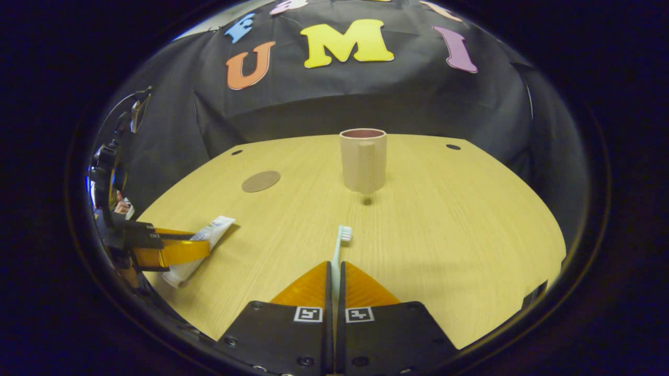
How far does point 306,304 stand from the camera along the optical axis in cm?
7.5

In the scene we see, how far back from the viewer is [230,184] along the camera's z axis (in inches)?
14.56

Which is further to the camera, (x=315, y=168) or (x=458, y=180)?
(x=315, y=168)

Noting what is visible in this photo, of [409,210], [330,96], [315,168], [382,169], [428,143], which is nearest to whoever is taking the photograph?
[409,210]

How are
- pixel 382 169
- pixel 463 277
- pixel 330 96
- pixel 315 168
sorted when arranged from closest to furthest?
pixel 463 277, pixel 382 169, pixel 315 168, pixel 330 96

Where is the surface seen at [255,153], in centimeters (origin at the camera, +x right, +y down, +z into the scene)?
(-30.9, -17.0, 56.8)

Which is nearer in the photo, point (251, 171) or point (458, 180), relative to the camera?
point (458, 180)

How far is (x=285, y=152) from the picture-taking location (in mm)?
514

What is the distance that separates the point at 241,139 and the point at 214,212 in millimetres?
651

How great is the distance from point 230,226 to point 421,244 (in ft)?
0.923

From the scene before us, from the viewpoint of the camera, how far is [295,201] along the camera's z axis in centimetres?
27.5

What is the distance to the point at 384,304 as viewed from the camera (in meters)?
0.073

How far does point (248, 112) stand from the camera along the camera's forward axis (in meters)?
0.637

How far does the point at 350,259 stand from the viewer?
0.169 m

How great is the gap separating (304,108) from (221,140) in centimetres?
57.5

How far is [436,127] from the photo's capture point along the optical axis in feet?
1.718

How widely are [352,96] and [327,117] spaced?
0.139 meters

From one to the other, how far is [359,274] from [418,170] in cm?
28.5

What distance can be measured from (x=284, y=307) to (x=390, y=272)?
4.72 inches

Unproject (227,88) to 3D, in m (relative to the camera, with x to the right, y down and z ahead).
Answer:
(-0.582, -0.632, 0.572)

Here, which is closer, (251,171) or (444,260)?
(444,260)

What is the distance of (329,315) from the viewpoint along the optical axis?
0.217 ft

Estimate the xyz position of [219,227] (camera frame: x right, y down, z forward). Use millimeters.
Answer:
(-174, 59, 199)
